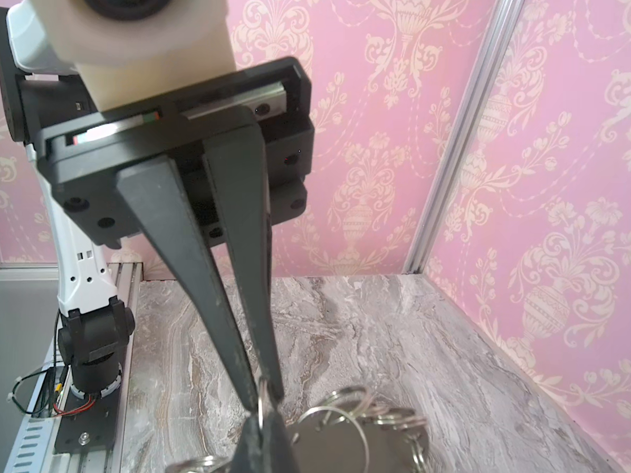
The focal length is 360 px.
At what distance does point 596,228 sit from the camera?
0.672 meters

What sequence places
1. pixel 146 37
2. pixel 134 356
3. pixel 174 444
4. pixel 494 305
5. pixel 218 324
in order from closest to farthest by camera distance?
pixel 146 37
pixel 218 324
pixel 174 444
pixel 134 356
pixel 494 305

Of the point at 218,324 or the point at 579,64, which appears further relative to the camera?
the point at 579,64

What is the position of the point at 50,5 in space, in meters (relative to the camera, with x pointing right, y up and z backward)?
(-0.048, 0.039, -0.057)

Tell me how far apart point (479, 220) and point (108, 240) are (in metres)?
0.872

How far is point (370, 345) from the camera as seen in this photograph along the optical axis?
716 millimetres

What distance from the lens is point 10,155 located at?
57.4 cm

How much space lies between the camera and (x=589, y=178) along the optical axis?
26.85 inches

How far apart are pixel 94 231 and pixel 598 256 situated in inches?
30.25

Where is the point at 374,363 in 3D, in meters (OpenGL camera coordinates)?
(0.102, -0.216, -0.674)

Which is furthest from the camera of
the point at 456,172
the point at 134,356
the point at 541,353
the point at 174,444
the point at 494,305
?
the point at 456,172

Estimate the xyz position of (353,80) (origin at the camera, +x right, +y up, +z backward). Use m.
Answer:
(0.076, 0.307, -0.764)

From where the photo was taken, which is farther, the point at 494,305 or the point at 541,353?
the point at 494,305

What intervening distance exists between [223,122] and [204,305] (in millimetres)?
59

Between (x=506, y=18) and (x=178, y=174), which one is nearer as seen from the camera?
(x=178, y=174)

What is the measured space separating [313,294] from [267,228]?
27.85 inches

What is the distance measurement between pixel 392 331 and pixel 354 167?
35.3 cm

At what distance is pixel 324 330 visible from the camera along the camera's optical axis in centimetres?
71.9

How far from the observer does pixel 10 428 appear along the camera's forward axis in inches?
16.10

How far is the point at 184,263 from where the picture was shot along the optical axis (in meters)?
0.106

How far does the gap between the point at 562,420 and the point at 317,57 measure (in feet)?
2.448

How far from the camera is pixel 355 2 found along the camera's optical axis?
2.282 ft

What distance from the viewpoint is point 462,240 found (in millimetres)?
929
